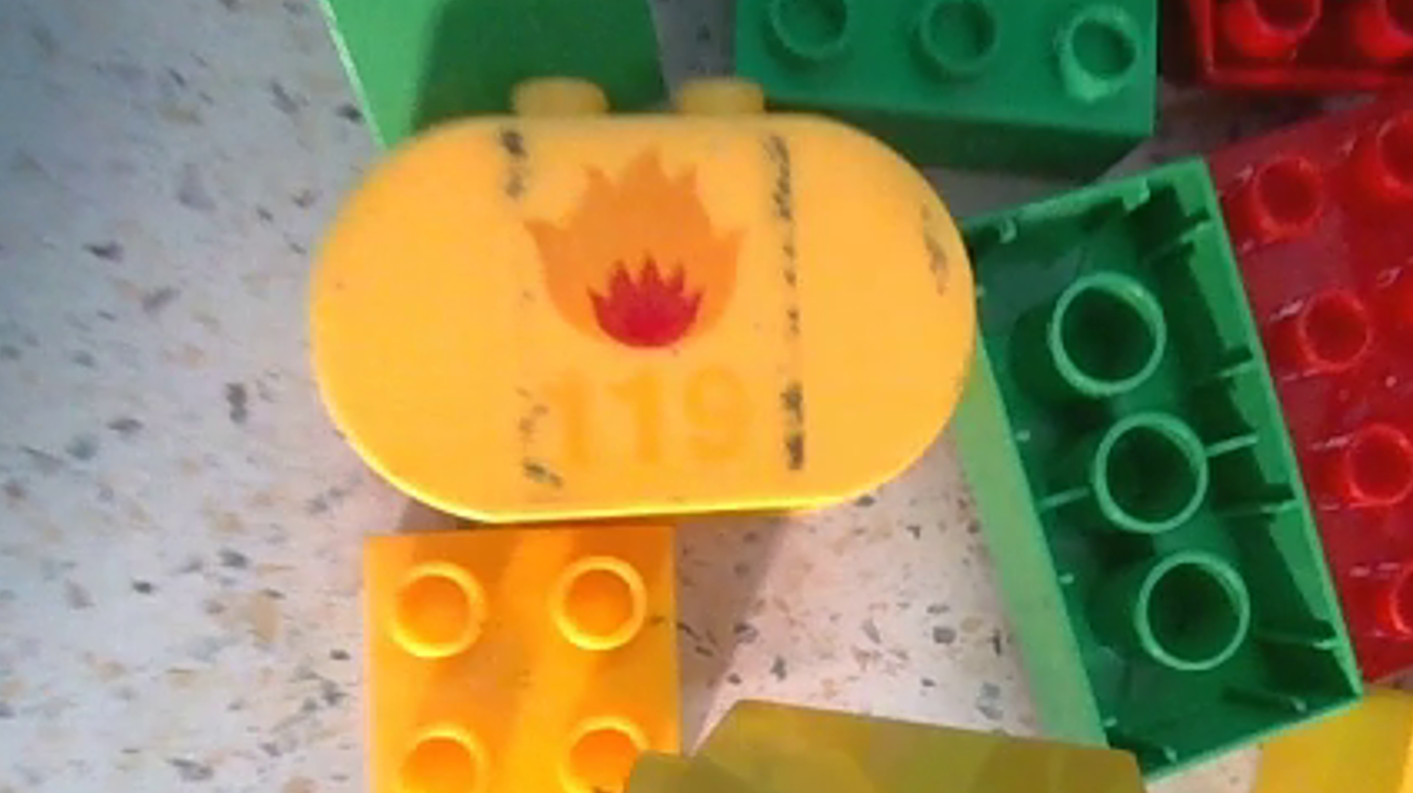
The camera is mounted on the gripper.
If the green brick @ x=1128, y=461 rolls and bumps the yellow flame-marked lego @ x=588, y=318, does the yellow flame-marked lego @ x=588, y=318 get pushed right or left as the camera sees it?
left
If the camera photo were rotated 360 degrees, which side of the green brick @ x=1128, y=461 would the yellow flame-marked lego @ x=588, y=318 appear on: left or right?
left
